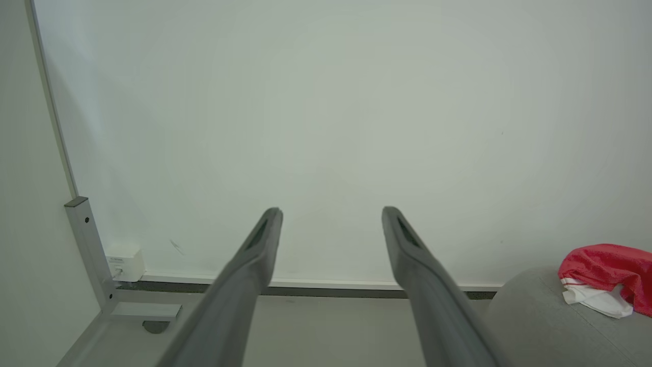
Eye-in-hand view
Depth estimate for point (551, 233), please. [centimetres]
80.8 centimetres.
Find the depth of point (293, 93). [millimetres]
576 millimetres.
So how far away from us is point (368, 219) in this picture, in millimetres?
729 millimetres.
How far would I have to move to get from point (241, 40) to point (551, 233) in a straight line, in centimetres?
109.1 centimetres.
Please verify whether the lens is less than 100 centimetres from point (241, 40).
Yes.
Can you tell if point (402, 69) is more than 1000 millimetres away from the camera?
No.
